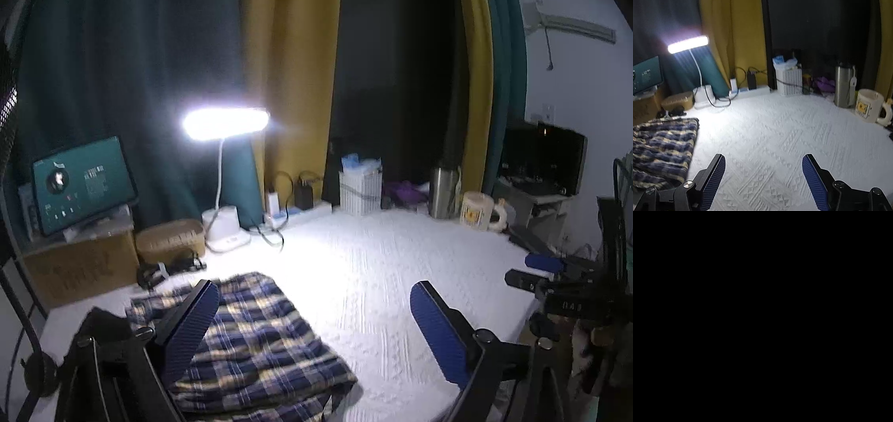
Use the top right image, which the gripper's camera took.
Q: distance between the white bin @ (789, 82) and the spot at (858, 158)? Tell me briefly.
About 39.6 cm, straight-line.
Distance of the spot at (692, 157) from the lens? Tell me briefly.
Close to 31.1 cm.
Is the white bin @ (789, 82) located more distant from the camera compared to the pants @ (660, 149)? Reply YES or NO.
YES
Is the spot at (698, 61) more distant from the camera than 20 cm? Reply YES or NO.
YES
